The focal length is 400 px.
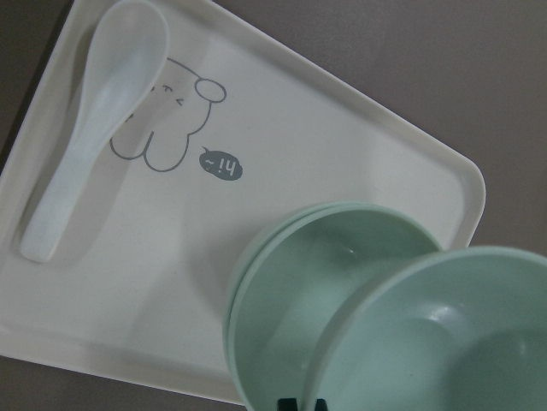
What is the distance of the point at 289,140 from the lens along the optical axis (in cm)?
24.9

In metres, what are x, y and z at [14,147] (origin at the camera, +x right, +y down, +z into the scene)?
(-0.126, -0.029, 0.193)

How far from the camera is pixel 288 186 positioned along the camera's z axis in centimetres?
25.3

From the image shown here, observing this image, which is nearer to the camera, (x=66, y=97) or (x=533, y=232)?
(x=66, y=97)

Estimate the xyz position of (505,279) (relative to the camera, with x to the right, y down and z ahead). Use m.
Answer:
(0.107, 0.033, 0.183)

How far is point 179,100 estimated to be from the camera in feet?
0.730

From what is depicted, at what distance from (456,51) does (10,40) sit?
28.3 cm

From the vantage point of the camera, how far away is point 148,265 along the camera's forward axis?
0.745 feet

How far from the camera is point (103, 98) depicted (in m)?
0.197

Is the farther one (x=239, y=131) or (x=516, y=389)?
(x=239, y=131)

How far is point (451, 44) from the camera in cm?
28.9

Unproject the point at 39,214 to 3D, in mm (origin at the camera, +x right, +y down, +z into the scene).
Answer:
(-116, 3, 197)

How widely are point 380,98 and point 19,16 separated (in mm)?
213

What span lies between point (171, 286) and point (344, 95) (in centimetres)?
16.3

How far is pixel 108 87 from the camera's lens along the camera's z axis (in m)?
0.196

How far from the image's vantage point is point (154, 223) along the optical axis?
22.6cm

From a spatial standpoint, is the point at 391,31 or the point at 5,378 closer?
the point at 5,378

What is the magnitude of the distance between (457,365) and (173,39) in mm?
225

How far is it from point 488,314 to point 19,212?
23.6 cm

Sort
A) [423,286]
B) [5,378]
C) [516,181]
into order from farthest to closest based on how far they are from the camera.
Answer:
[516,181] → [5,378] → [423,286]

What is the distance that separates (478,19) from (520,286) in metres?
0.214

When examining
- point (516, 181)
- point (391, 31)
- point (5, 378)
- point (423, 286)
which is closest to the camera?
point (423, 286)

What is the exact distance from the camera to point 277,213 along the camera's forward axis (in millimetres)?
253
